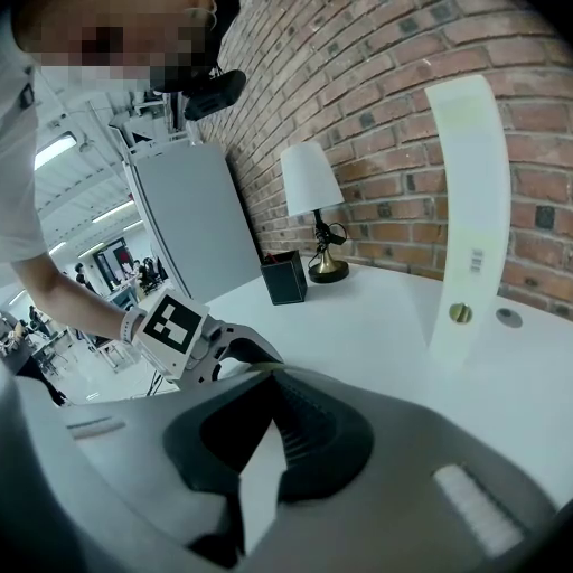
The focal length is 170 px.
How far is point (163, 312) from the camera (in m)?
0.17
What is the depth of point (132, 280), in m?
4.04
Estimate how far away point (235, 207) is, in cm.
93.5
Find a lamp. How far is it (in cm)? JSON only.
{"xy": [309, 179], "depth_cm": 37.0}
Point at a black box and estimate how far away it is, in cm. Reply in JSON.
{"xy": [284, 275], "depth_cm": 41.2}
